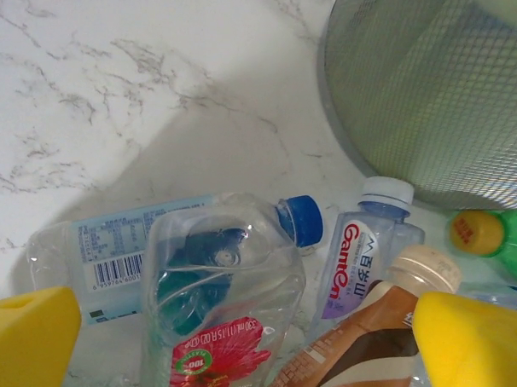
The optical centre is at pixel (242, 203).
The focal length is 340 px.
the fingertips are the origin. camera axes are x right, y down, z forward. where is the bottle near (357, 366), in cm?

(4.9, 4.3, 5.1)

